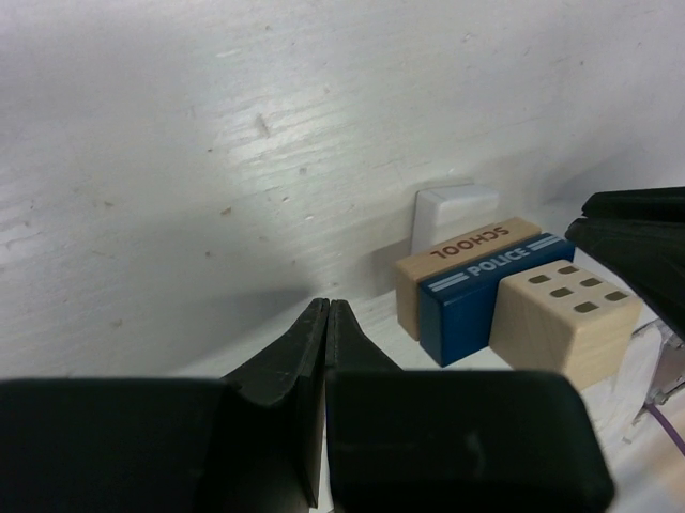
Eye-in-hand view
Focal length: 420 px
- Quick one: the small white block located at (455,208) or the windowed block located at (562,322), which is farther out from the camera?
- the small white block
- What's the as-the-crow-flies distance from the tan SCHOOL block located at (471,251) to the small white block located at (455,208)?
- approx. 16 mm
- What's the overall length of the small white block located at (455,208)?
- approx. 34 mm
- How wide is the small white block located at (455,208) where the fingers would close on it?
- approx. 19 mm
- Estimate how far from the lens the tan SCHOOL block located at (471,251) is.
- approx. 147 mm
